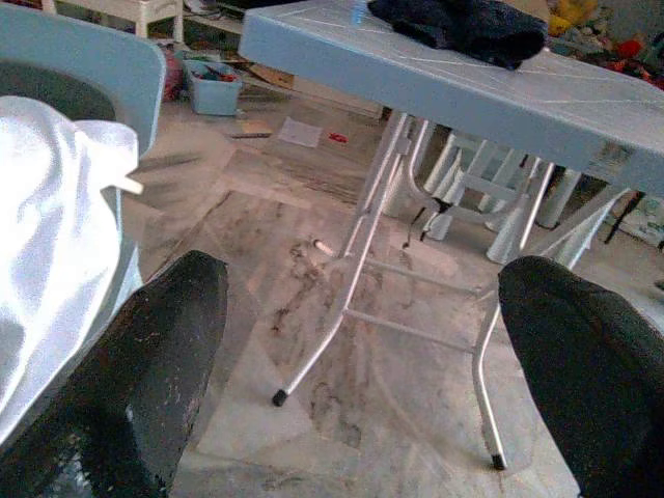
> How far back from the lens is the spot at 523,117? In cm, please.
37.5cm
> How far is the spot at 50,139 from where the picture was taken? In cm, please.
33.8cm
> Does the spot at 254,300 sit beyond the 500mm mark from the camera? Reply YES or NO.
YES
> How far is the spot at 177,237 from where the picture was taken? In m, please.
1.192m
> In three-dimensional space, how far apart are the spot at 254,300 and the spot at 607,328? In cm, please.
103.8cm
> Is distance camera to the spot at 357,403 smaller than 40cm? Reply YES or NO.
NO
